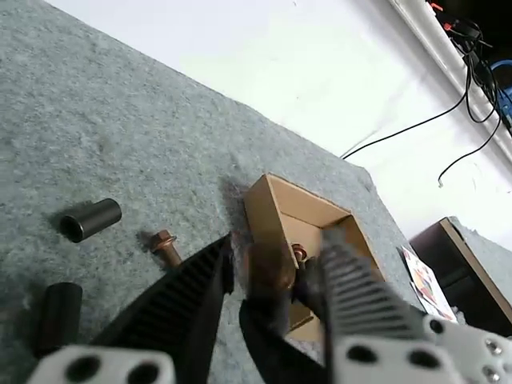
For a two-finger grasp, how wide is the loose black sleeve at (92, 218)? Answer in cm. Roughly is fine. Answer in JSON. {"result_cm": 2}
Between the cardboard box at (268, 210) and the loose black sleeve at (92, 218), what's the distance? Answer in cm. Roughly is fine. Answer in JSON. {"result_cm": 16}
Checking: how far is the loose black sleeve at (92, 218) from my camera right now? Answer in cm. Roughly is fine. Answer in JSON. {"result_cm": 22}
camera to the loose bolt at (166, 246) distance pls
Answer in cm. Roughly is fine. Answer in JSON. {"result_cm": 25}
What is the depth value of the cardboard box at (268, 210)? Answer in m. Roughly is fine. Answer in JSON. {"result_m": 0.34}
